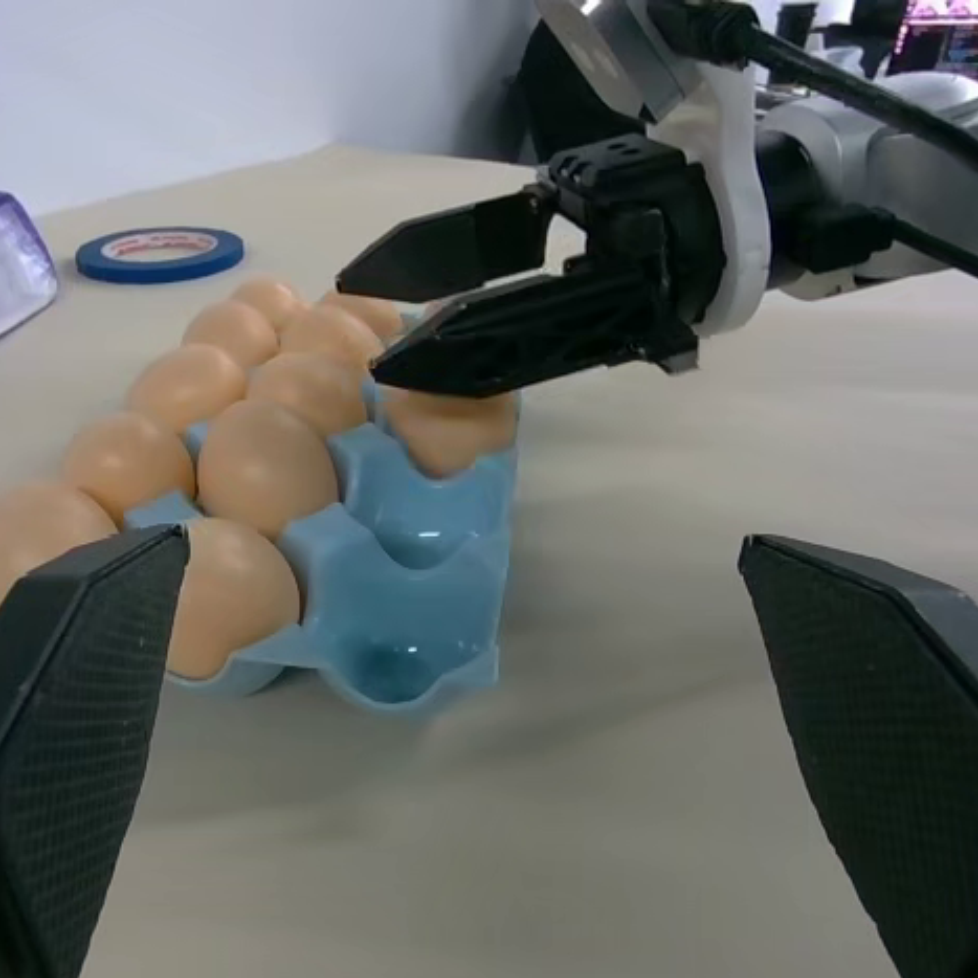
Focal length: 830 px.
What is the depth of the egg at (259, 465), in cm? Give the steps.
True size: about 3.9 cm
Endpoints: (203, 444), (338, 496)
Size in the image = sqrt((338 - 203)^2 + (496 - 444)^2) = 145 px
Depth = focal length * true size / size in the image = 830 * 3.9 / 145 = 22.3 cm
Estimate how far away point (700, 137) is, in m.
0.21
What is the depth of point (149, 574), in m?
0.09
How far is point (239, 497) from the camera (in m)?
0.22
